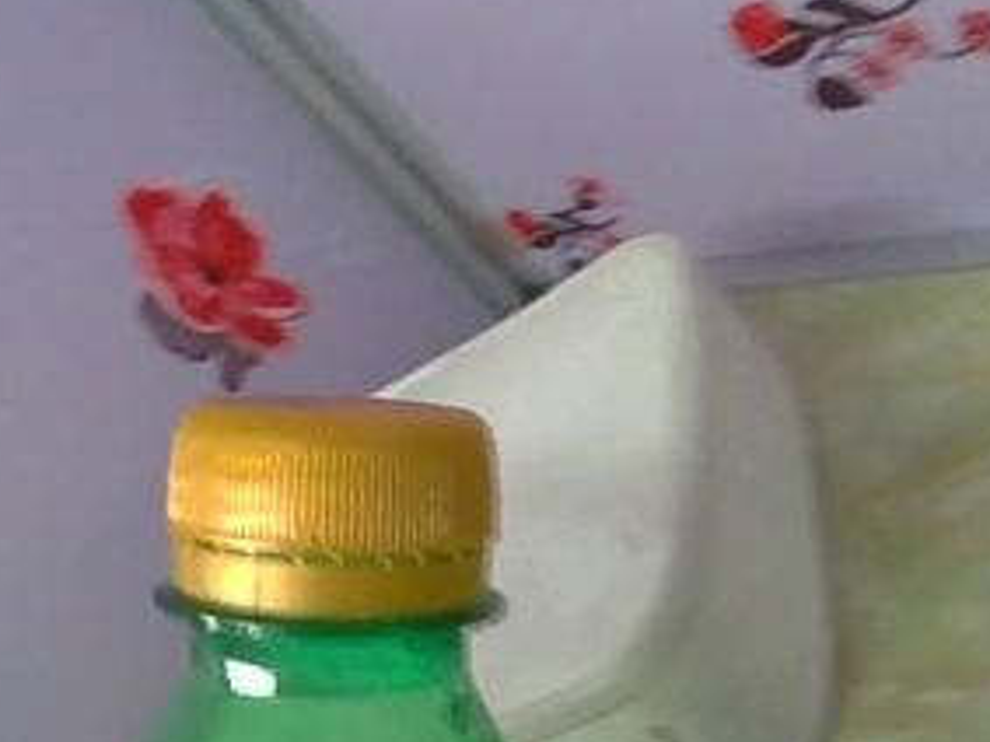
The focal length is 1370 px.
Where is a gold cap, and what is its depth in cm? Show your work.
Position in the image: (334, 505)
Edges: (165, 507), (497, 516)
Size in the image = √((497 − 165)² + (516 − 507)²) = 332 px
Physical size ≈ 3.1 cm
Depth = focal length × physical size ÷ size in the image = 1370 × 3.1 ÷ 332 = 12.8 cm
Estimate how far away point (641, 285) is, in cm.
51.8
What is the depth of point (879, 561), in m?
0.48
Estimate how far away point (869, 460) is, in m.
0.52
